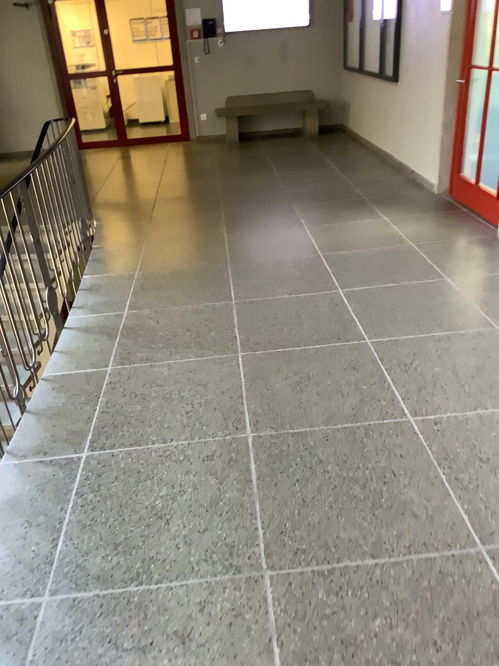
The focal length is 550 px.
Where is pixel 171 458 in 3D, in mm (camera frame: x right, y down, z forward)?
(-312, 536, 2242)

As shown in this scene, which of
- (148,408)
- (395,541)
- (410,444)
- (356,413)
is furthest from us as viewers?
(148,408)

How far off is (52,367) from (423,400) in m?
1.90

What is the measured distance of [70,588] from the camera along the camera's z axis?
5.69ft

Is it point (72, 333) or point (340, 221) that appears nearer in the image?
point (72, 333)

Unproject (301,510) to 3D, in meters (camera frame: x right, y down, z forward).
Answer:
(0.19, 0.65, 1.95)

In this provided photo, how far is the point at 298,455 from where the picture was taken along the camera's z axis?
220cm

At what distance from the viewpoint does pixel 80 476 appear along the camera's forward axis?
7.17ft

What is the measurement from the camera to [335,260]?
400 cm

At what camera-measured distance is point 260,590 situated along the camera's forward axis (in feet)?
5.48

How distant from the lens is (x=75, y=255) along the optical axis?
12.3ft

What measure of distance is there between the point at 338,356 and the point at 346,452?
737mm

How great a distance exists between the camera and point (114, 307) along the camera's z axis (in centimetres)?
360

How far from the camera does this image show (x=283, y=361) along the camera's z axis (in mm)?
2824

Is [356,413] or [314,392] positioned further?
[314,392]

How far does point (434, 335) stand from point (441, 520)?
129cm

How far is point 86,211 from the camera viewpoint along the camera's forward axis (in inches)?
162

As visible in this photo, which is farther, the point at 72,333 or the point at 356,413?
the point at 72,333

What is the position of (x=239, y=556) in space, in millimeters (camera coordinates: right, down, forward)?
(-30, 747, 1788)

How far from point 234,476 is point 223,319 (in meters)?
1.33

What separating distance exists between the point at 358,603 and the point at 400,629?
0.13m

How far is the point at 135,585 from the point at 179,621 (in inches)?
7.9

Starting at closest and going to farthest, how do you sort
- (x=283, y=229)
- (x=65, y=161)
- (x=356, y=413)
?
(x=356, y=413) → (x=65, y=161) → (x=283, y=229)
